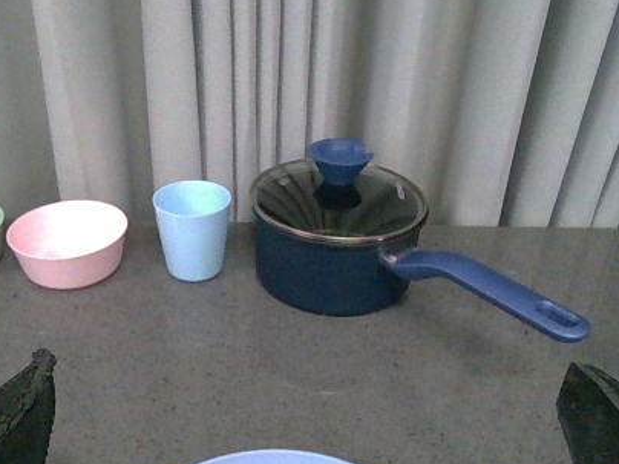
From the viewpoint of this photo, the point at (270, 457) is 39 cm away.
Along the camera's viewing axis, the point at (298, 101) is 64 cm out.
Compared with the point at (112, 440), the point at (314, 316) is farther from the lens by 14 cm.
Comparing the point at (310, 121) with the point at (420, 271), the nearer to the camera is the point at (420, 271).
In this image, the depth of the point at (291, 372) is roughly 50 cm.
